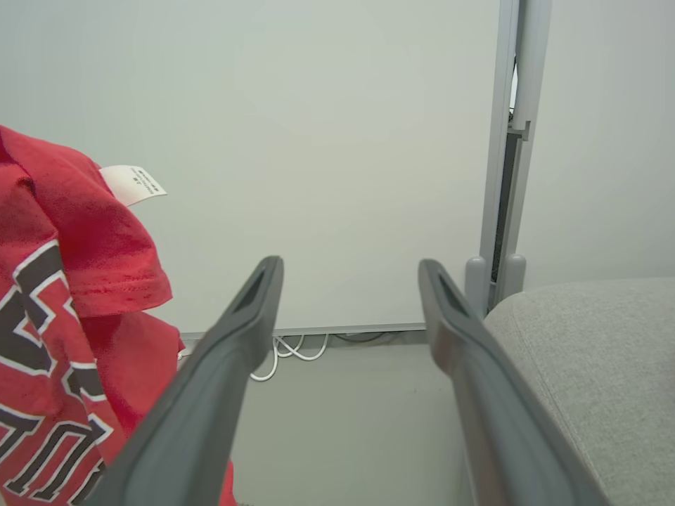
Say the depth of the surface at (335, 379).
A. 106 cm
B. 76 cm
B
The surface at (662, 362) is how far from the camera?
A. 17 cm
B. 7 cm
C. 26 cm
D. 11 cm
C
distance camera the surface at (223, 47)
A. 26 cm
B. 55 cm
B
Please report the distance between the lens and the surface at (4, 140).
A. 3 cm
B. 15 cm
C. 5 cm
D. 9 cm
B
